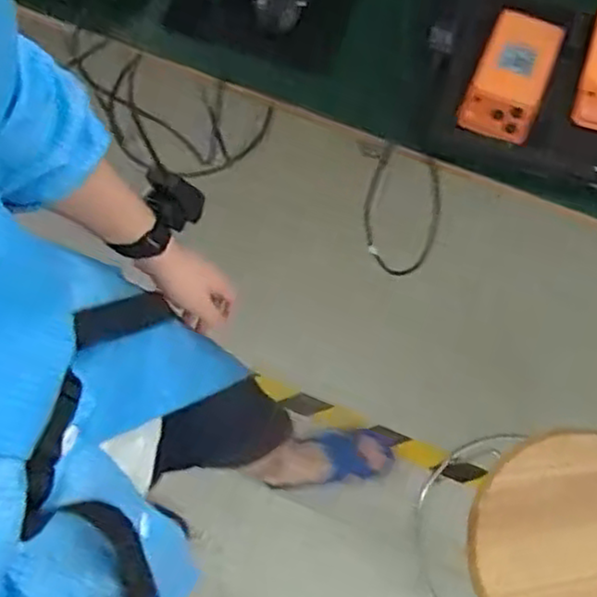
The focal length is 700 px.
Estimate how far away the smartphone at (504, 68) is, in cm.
77.6
